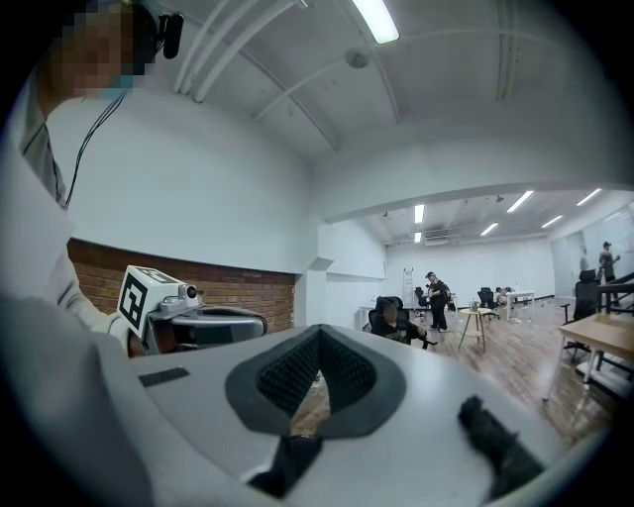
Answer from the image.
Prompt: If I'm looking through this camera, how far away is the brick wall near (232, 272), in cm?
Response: 124.9 centimeters

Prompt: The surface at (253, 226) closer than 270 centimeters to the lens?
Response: Yes

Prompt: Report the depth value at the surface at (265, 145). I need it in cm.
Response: 151.0 centimeters

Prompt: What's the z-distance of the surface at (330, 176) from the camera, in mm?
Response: 2047 millimeters

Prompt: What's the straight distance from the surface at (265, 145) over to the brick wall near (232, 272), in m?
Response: 1.503 meters

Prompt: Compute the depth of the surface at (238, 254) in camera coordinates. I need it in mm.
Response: 1193 millimeters

